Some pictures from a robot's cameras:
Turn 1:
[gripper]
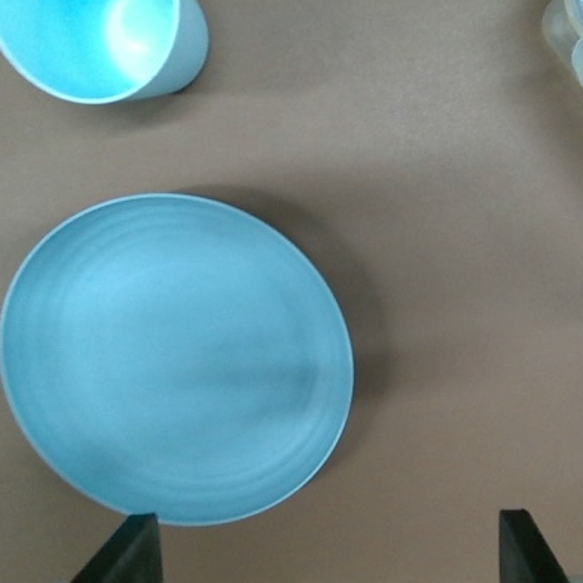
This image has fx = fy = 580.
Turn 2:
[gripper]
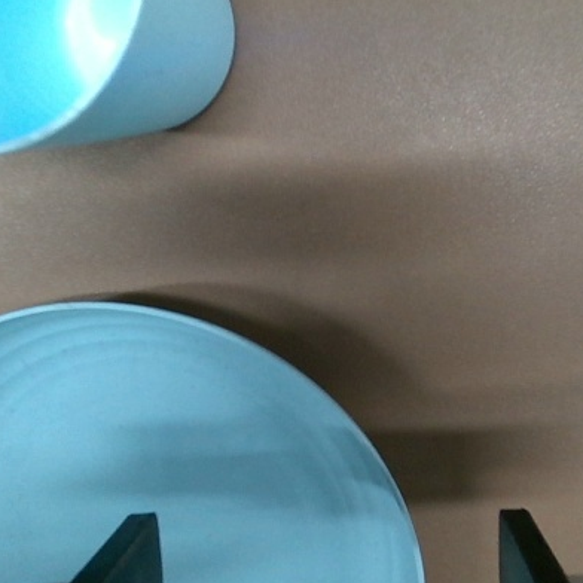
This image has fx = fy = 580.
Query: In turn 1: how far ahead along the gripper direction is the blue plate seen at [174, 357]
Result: About 18.4 centimeters, forward only.
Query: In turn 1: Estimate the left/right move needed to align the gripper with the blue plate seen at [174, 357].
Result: Something like 10.4 centimeters left.
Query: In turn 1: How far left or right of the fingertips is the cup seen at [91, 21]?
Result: 12.7 centimeters left.
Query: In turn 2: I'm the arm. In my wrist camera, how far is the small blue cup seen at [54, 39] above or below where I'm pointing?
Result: 13.9 centimeters up relative to the gripper axis.
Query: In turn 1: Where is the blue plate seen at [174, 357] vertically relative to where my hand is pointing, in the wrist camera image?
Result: 0.9 centimeters up relative to the gripper axis.
